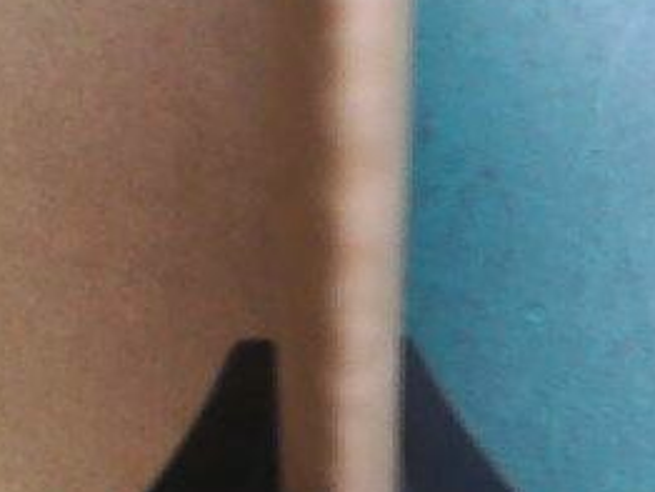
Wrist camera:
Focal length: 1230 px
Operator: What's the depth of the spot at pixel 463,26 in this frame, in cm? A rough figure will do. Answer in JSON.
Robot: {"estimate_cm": 21}
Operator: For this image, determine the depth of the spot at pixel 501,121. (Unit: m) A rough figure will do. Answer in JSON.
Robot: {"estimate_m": 0.21}
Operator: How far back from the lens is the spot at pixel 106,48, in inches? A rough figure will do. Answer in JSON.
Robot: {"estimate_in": 6}
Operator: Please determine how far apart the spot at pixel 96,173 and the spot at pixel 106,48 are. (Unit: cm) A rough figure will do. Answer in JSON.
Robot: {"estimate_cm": 2}
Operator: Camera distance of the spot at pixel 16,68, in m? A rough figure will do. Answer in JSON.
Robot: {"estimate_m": 0.16}
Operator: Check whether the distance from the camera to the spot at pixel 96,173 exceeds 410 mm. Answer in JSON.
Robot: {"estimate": false}
